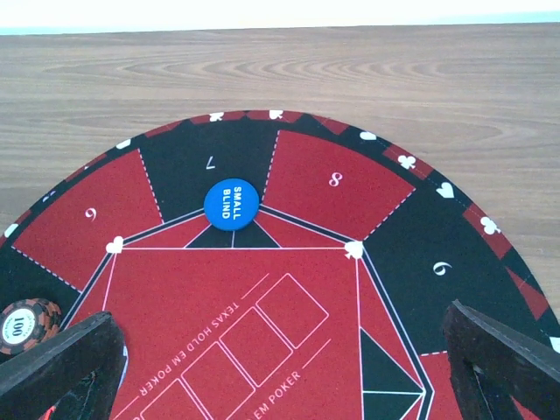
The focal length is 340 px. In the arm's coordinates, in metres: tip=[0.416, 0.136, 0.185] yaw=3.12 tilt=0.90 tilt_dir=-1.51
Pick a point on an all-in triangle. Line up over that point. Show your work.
All-in triangle: pixel (381, 374)
Going straight down, the gripper lands at: (307, 353)
Offset right in the picture ~ 0.051 m
Offset up in the picture ~ -0.014 m
Picture right, in the arm's axes = (cos(yaw), sin(yaw)) = (cos(3.12), sin(3.12)) = (-1.000, 0.022)
Picture up, in the arm's axes = (-sin(yaw), cos(yaw)) = (-0.022, -1.000)
Move = offset right * picture right + offset up * picture up = 0.051 * (-1.000, 0.022) + (-0.014) * (-0.022, -1.000) = (-0.051, 0.015) m
Target = tip + move = (0.416, 0.136) + (-0.051, 0.015) = (0.365, 0.151) m
Length of the move = sqrt((-0.051)**2 + 0.015**2) = 0.053 m
Already lined up (within 0.02 m)? 0.053 >= 0.02, so no
